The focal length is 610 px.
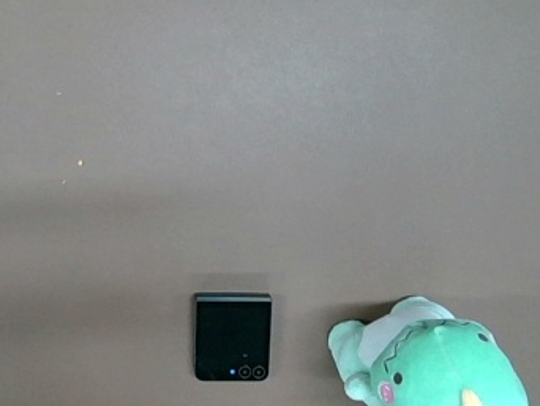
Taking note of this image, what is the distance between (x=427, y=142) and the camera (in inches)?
22.73

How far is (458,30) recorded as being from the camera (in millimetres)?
568

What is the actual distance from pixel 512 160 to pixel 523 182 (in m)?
0.024

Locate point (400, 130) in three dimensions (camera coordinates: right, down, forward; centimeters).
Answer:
(11.6, -6.5, 57.3)

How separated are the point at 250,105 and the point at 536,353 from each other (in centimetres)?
37.1

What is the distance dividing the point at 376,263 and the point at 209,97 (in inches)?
8.62

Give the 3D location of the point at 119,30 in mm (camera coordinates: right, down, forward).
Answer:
(-132, -150, 531)

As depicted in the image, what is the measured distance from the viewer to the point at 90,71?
0.532 metres

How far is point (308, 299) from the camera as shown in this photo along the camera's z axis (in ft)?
1.913

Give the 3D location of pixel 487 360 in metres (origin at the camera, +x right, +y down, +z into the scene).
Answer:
(0.149, 0.109, 0.430)

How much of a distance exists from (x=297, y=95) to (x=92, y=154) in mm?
191

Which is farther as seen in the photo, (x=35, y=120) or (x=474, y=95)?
(x=474, y=95)

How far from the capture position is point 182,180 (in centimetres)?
55.4

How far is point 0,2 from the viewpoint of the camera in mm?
516

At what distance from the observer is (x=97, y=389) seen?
1.863 ft

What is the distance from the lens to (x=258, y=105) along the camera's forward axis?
1.816 feet

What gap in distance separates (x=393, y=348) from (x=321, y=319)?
0.448ft

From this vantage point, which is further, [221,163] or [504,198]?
[504,198]

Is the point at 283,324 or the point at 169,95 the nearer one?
the point at 169,95

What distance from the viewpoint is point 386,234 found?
0.584 metres

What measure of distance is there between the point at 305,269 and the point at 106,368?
213 millimetres
